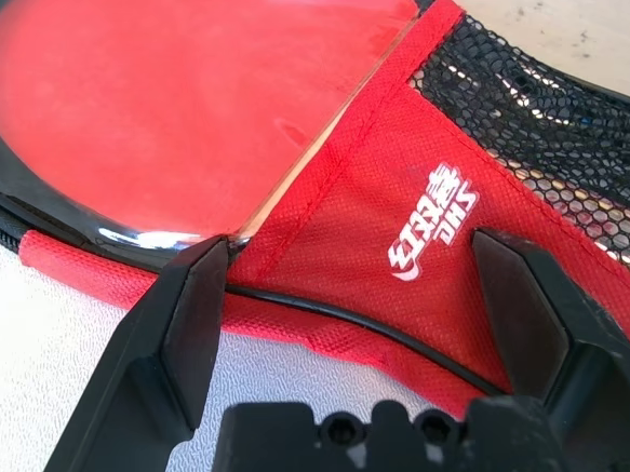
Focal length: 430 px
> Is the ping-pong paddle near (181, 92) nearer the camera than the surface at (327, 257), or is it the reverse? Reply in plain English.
Of the ping-pong paddle near (181, 92) and the surface at (327, 257), nearest the camera position is the surface at (327, 257).
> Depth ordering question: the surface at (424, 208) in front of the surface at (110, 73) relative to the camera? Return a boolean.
True
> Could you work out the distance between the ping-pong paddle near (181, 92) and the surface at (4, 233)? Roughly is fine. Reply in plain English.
The distance separating the ping-pong paddle near (181, 92) and the surface at (4, 233) is roughly 0.07 m.
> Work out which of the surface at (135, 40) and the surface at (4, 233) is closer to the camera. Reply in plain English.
Between the surface at (135, 40) and the surface at (4, 233), the one more in the foreground is the surface at (4, 233).
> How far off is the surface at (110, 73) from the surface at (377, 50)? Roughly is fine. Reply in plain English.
The 3D distance between the surface at (377, 50) and the surface at (110, 73) comes to 0.09 m.
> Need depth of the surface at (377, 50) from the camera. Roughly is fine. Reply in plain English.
Relative to the camera, the surface at (377, 50) sits at a depth of 0.15 m.
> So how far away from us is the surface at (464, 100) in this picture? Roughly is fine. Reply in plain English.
In this image, the depth of the surface at (464, 100) is roughly 0.14 m.
